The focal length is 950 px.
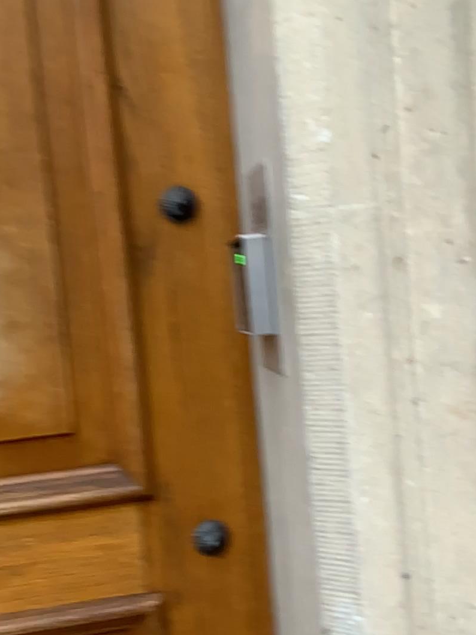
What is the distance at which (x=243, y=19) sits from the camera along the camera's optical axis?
974mm

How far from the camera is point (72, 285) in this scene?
115 centimetres

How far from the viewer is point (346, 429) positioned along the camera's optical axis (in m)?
0.81

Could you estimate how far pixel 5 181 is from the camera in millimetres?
1126

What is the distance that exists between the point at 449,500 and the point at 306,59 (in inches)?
15.6

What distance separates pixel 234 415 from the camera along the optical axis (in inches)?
46.0

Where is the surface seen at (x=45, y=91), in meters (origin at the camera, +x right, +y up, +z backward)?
(-0.23, 0.27, -1.14)

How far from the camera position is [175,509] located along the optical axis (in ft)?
3.82

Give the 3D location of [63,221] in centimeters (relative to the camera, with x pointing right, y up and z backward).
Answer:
(-21, 11, -115)

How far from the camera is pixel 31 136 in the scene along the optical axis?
1.14m

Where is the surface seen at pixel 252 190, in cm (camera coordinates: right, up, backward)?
(1, 12, -93)

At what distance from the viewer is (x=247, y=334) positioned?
1000 millimetres

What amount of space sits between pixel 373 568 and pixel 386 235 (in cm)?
29

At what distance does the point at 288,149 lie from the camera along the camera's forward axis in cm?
81
